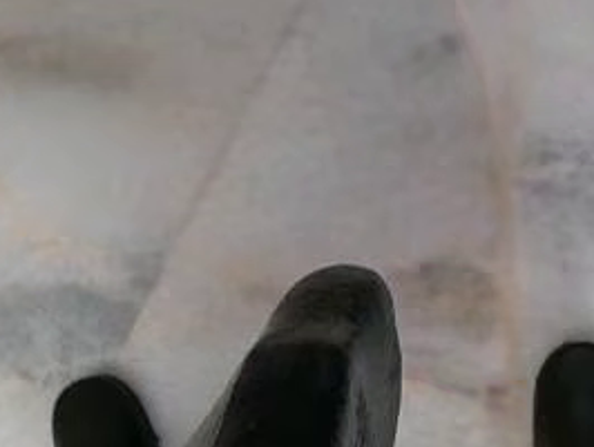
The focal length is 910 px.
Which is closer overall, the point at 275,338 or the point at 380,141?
the point at 275,338

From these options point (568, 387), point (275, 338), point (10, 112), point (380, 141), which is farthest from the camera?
point (10, 112)

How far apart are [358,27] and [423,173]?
12.4 centimetres

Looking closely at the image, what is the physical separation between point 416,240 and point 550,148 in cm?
12.0

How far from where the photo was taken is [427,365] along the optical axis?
65.8cm

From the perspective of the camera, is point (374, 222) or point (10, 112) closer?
point (374, 222)

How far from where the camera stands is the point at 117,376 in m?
0.72

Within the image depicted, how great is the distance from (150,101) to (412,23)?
0.21 m

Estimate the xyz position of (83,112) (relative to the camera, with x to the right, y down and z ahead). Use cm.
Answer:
(-16.2, -8.6, 74.4)

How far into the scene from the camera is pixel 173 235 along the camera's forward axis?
0.71m

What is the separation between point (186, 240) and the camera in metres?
0.71

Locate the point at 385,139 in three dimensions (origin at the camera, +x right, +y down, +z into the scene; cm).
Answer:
(6.7, -6.2, 68.1)

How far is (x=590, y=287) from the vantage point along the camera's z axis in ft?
2.07

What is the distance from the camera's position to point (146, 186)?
72.5cm

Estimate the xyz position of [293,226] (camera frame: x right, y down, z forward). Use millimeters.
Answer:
(0, 3, 692)

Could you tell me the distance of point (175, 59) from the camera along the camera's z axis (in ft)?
2.40

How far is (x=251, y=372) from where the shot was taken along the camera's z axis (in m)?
0.08

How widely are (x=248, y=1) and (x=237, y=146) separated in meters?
0.12

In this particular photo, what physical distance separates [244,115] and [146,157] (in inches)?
3.26

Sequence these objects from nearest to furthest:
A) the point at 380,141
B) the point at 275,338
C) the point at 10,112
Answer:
1. the point at 275,338
2. the point at 380,141
3. the point at 10,112

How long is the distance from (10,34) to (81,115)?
92 mm

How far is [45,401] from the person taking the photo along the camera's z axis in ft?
2.39

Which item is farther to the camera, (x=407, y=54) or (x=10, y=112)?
(x=10, y=112)
